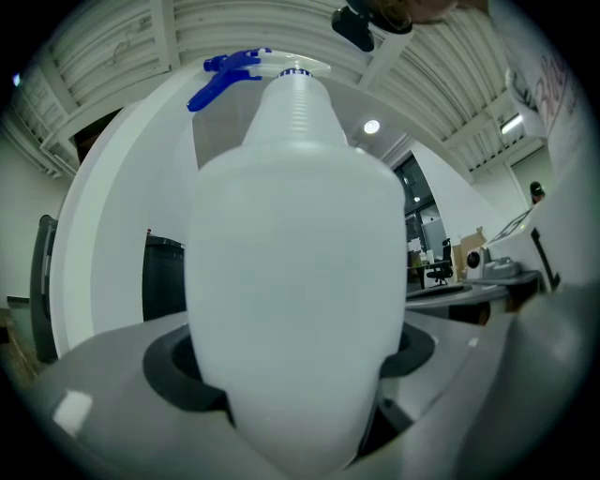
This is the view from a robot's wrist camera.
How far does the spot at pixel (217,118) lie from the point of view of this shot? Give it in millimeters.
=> Approximately 2909 mm.
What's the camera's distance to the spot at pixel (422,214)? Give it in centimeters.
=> Approximately 368.9 cm.
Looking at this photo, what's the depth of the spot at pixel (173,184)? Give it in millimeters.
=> Approximately 1365 mm.
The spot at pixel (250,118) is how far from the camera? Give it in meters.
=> Approximately 3.151 m.
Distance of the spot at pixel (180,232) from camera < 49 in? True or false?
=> False.
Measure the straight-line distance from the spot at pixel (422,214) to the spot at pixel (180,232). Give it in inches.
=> Approximately 236.4 in.
